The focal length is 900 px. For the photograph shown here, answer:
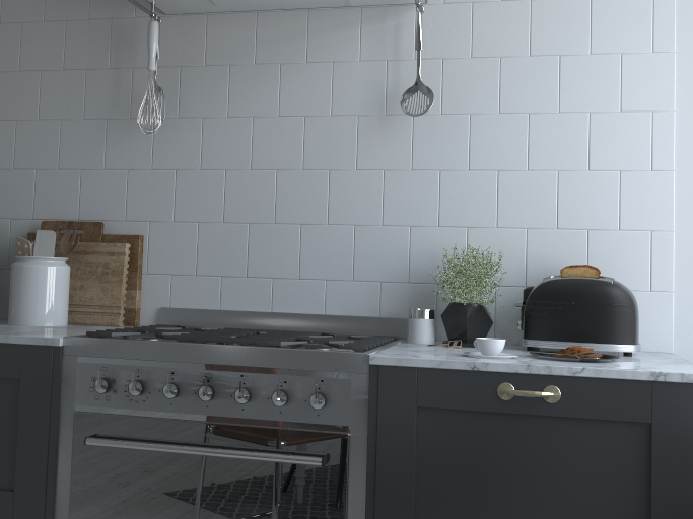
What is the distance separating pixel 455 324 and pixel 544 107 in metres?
0.69

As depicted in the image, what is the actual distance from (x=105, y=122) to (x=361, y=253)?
956mm

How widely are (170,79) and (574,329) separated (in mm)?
1460

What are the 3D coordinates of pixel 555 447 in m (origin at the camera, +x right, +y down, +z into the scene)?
(0.45, 0.40, 1.98)

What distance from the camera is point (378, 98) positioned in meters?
2.70

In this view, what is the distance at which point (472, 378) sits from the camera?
2009 millimetres

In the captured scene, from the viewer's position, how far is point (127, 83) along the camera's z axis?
9.42ft

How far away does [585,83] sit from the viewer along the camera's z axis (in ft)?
8.46

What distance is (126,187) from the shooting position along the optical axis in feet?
9.39

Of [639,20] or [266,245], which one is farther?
[266,245]

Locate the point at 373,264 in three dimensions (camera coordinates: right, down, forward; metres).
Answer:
(0.08, 0.01, 2.69)

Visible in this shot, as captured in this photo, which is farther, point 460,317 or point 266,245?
point 266,245

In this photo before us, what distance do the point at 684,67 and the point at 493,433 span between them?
1219mm

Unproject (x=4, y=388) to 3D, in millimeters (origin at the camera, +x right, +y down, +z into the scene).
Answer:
(-867, 328, 2258)

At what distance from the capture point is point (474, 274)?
2.47 meters

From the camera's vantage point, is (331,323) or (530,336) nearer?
(530,336)

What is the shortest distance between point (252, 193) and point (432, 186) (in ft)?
1.83

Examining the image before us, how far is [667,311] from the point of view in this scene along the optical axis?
252 centimetres

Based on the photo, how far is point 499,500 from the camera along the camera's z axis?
78.8 inches

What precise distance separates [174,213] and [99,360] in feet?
2.43

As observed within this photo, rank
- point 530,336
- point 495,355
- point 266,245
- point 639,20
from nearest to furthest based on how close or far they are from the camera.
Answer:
point 495,355 < point 530,336 < point 639,20 < point 266,245

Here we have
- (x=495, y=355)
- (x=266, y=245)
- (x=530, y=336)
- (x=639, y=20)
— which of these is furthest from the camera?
(x=266, y=245)

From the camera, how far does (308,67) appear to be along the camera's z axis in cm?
275
